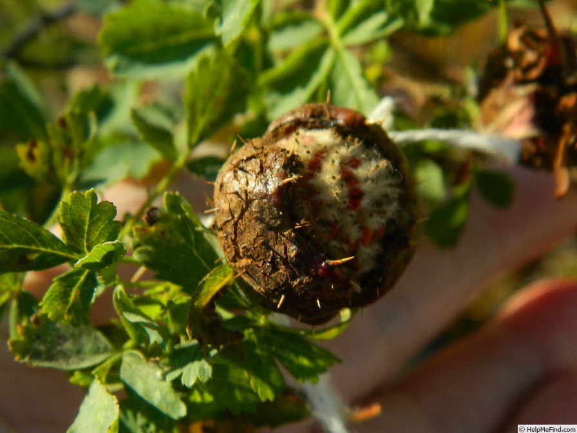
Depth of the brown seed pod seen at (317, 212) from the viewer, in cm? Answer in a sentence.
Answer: It's 7.1 cm away.
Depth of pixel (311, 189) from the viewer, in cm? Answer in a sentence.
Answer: It's 7.1 cm away.
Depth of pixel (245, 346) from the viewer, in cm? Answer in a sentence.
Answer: It's 7.3 cm away.
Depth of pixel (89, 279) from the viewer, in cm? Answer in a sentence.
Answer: It's 7.1 cm away.
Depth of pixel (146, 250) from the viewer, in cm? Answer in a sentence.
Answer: It's 7.3 cm away.
